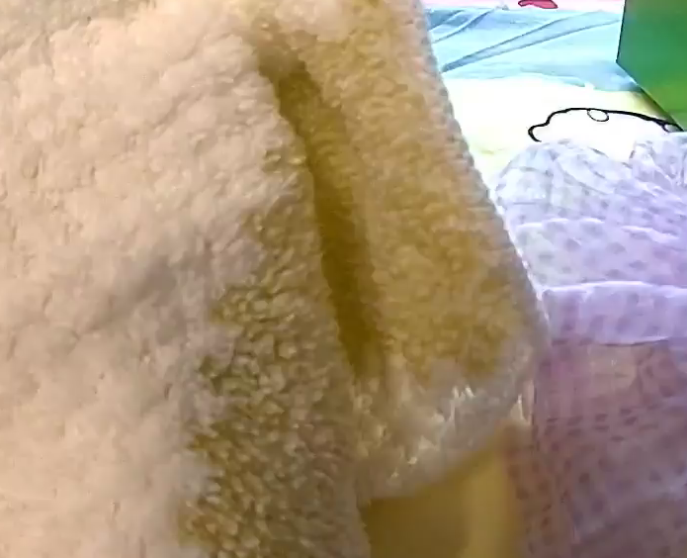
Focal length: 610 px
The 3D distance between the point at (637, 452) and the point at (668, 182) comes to 63 millimetres.
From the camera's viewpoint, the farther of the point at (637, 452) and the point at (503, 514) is the point at (503, 514).
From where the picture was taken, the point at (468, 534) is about 103 millimetres away.
